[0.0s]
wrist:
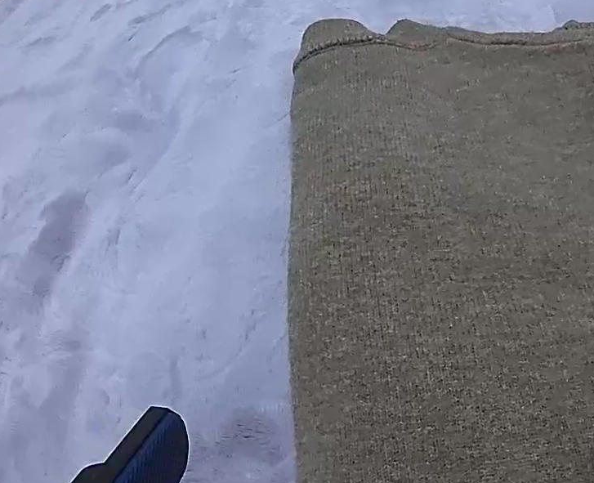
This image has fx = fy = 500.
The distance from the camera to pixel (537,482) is 10.5 cm.
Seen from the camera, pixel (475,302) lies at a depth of 13.7 cm.
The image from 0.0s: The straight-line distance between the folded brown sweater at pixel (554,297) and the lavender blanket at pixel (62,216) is 24.3 cm.
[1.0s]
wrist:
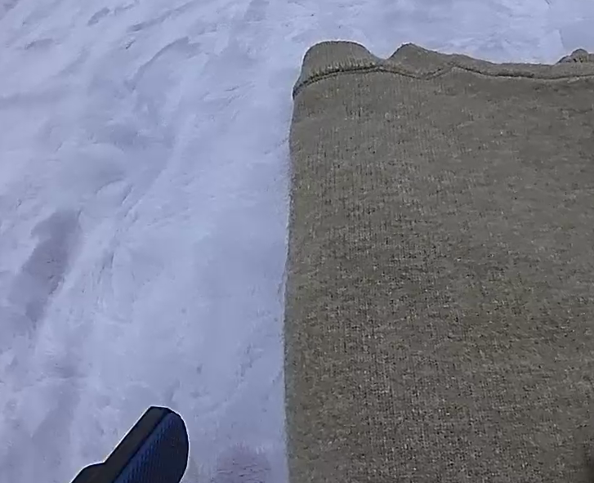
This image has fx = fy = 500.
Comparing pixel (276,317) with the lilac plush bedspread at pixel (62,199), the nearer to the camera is pixel (276,317).
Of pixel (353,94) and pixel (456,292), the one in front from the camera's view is pixel (456,292).
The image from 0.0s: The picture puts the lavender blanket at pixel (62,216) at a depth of 25.9 cm.
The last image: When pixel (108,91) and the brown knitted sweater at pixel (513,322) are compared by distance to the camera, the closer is the brown knitted sweater at pixel (513,322).
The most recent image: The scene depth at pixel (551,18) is 27.2 cm.
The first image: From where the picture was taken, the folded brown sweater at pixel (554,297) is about 13.2 cm away.
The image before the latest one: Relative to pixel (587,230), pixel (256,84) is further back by 13.4 cm.
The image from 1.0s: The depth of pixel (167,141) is 27.3 cm.
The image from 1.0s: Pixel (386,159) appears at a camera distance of 18.8 cm.
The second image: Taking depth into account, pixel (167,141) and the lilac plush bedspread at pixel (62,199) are 7.0 cm apart.
